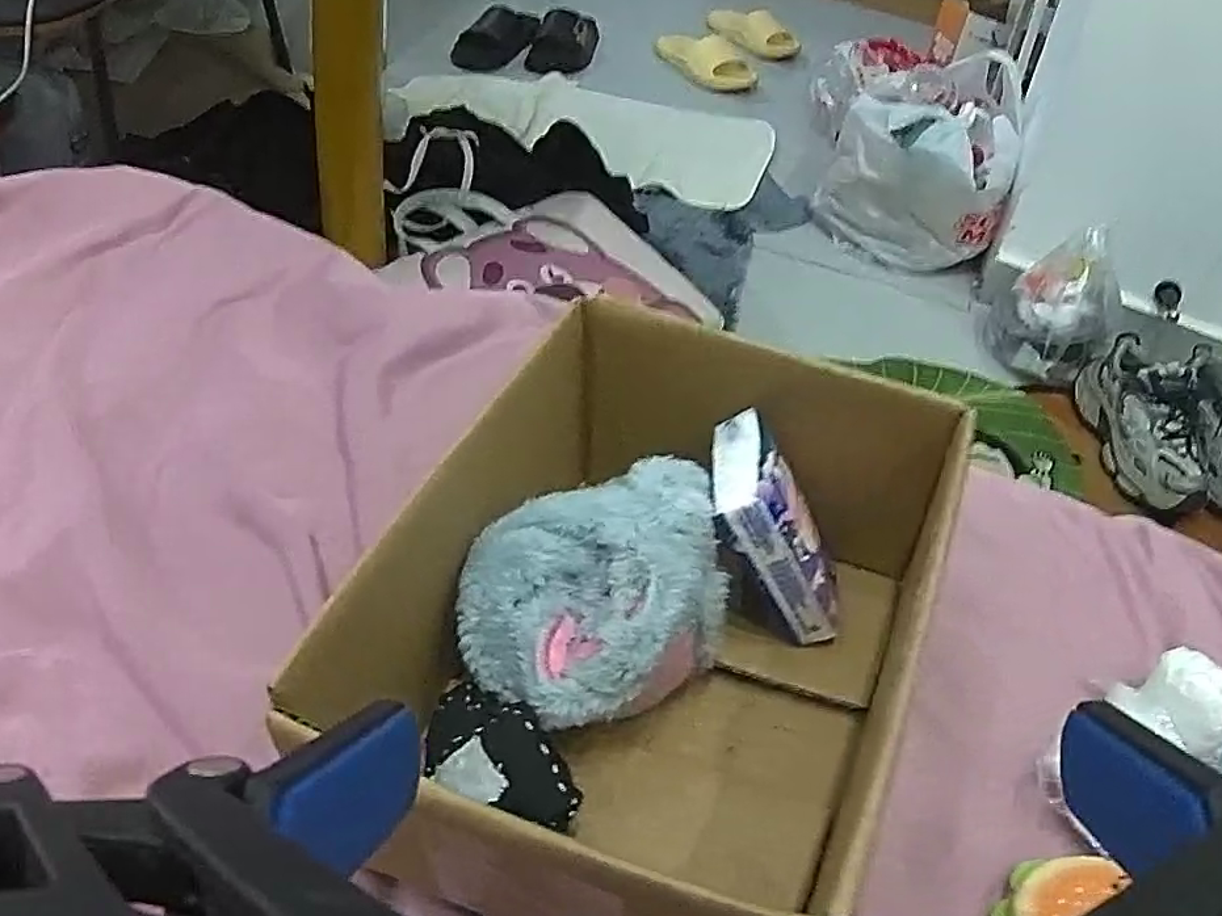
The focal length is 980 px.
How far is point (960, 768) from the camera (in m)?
0.346
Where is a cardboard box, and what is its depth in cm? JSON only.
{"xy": [723, 836], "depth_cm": 30.7}
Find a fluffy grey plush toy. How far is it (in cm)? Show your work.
Pixel: (592, 599)
Endpoints: (457, 622), (721, 570)
Size in pixels = sqrt((721 - 457)^2 + (622 - 570)^2) = 269 px
Actual size: about 8.6 cm
Depth = focal length * actual size / size in pixels = 980 * 8.6 / 269 = 31.3 cm
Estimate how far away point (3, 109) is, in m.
0.901
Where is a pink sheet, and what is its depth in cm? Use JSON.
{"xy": [51, 450], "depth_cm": 35.9}
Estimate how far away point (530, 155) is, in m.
1.255
